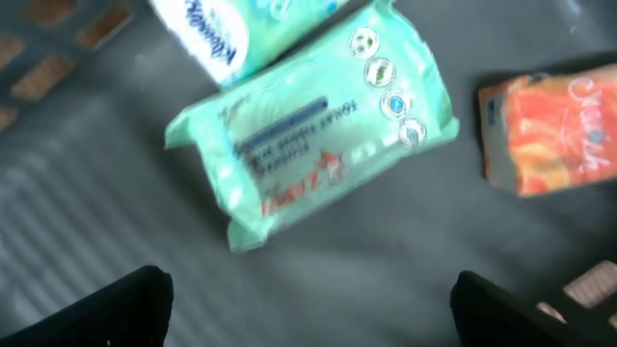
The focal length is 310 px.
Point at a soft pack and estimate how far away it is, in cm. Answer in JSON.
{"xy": [308, 125], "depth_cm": 14.1}
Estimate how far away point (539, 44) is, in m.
0.156
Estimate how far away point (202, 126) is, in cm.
14.7
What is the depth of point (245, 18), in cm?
12.9
